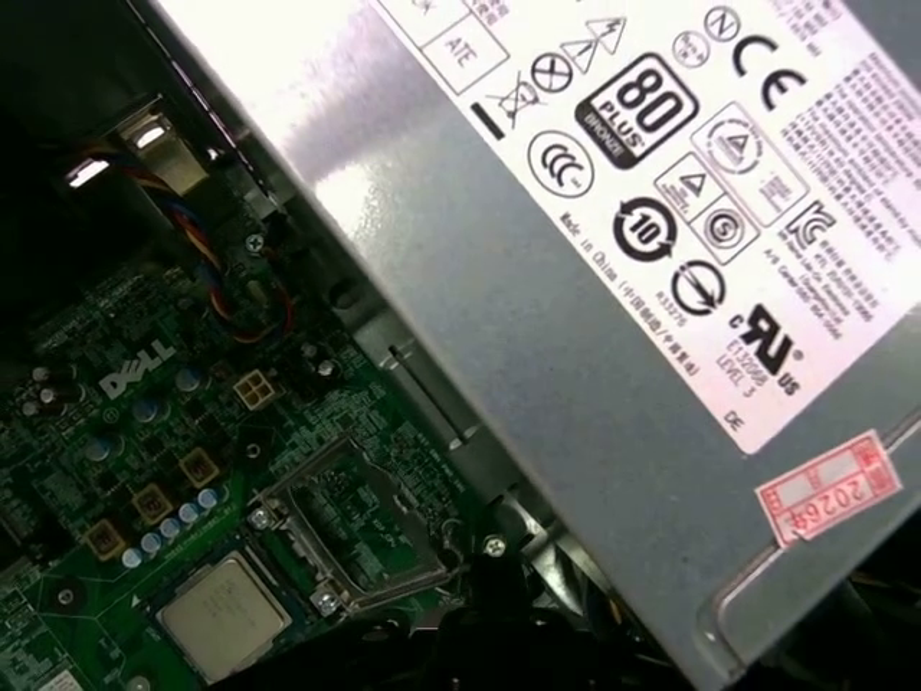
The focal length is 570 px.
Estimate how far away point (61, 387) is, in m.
0.188
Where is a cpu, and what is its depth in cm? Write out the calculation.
Position in the image: (223, 619)
Edges: (182, 651), (265, 586)
Apparent size = sqrt((265 - 182)^2 + (651 - 586)^2) = 105 px
Physical size ≈ 3.4 cm
Distance from the camera = focal length * physical size / apparent size = 570 * 3.4 / 105 = 18.5 cm
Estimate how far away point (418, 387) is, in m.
0.201
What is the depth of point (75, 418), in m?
0.188
